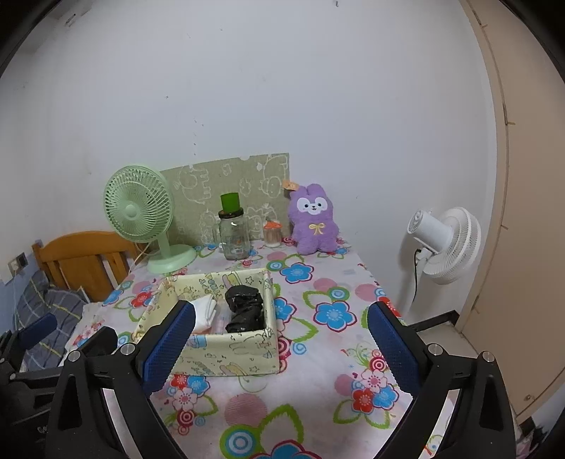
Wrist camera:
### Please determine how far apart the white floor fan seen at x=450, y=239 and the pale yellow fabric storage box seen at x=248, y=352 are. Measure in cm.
70.1 cm.

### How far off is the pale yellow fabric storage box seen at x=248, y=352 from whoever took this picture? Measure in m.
0.247 m.

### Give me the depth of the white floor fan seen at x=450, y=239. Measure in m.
0.565 m.

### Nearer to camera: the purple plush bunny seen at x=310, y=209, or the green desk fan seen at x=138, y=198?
The green desk fan.

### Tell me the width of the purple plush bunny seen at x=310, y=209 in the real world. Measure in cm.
12.0 cm.

